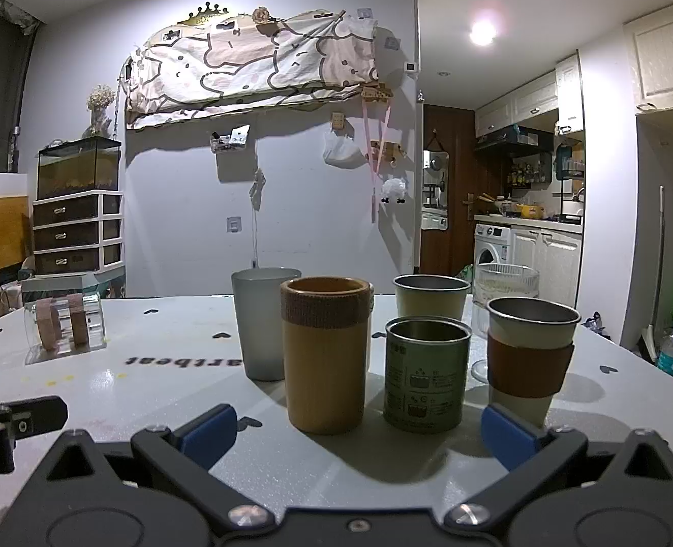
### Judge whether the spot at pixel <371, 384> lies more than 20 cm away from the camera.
yes

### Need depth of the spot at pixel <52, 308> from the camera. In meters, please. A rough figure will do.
0.43 m

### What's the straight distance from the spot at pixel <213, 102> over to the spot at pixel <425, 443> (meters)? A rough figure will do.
1.32 m

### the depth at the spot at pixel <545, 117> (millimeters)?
2217 mm

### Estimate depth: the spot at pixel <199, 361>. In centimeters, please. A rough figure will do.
44 cm

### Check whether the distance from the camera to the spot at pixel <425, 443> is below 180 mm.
no

